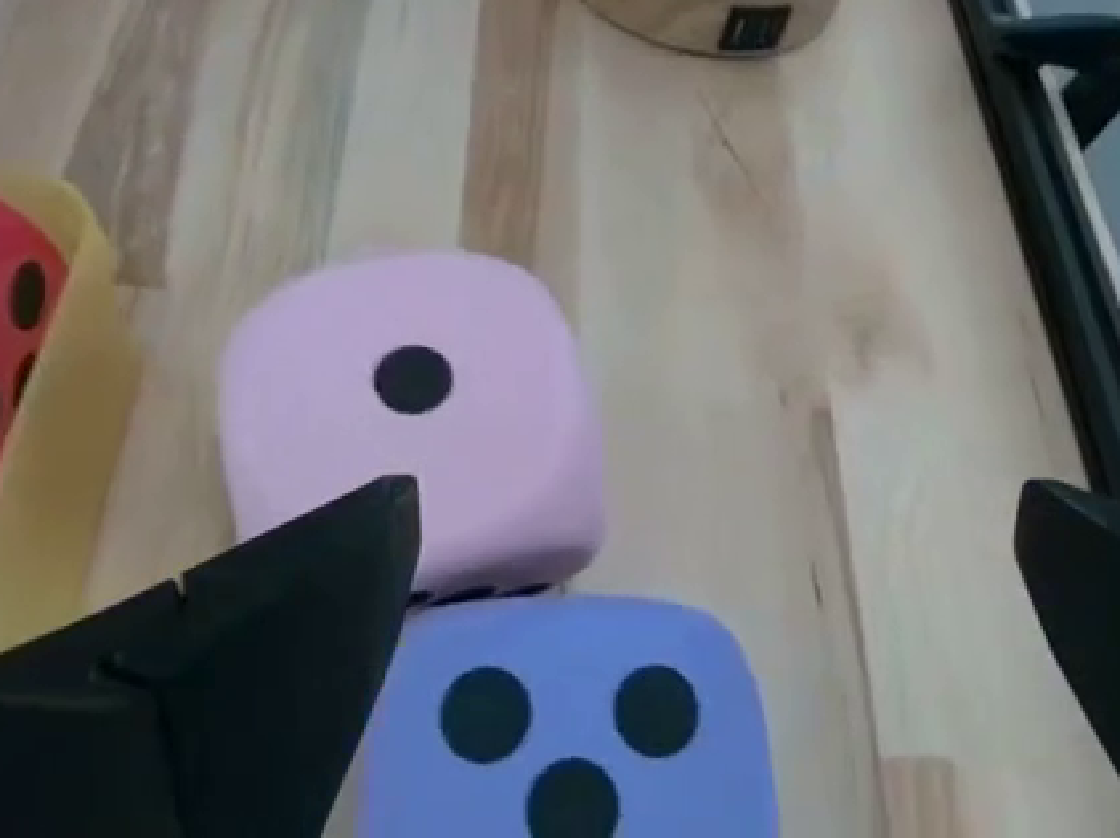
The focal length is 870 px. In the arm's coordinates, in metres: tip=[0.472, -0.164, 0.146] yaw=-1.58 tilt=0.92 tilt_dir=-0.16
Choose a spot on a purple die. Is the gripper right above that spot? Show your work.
Purple die: at (566, 727)
Spot straight below the gripper: (622, 643)
Error right in the image ≈ -0.010 m
Error up in the image ≈ -0.016 m
Image right, in the arm's axes = (cos(yaw), sin(yaw)) = (cos(-1.58), sin(-1.58)) = (-0.009, -1.000)
Image up, in the arm's axes = (-sin(yaw), cos(yaw)) = (1.000, -0.009)
Move = error right * image right + error up * image up = -0.010 * (-0.009, -1.000) + (-0.016) * (1.000, -0.009) = (-0.016, 0.010) m
Goal = tip + move = (0.472, -0.164) + (-0.016, 0.010) = (0.456, -0.154) m
Length of the move = sqrt((-0.016)^2 + 0.010^2) = 0.019 m
Lined up (within 0.02 m)? 0.019 < 0.02, so yes
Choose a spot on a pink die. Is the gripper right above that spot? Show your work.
Pink die: at (402, 364)
Spot straight below the gripper: (622, 643)
Error right in the image ≈ -0.051 m
Error up in the image ≈ 0.058 m
Image right, in the arm's axes = (cos(yaw), sin(yaw)) = (cos(-1.58), sin(-1.58)) = (-0.009, -1.000)
Image up, in the arm's axes = (-sin(yaw), cos(yaw)) = (1.000, -0.009)
Move = error right * image right + error up * image up = -0.051 * (-0.009, -1.000) + 0.058 * (1.000, -0.009) = (0.058, 0.050) m
Goal = tip + move = (0.472, -0.164) + (0.058, 0.050) = (0.530, -0.114) m
Length of the move = sqrt(0.058^2 + 0.050^2) = 0.077 m
Lined up (within 0.02 m)? 0.077 >= 0.02, so no
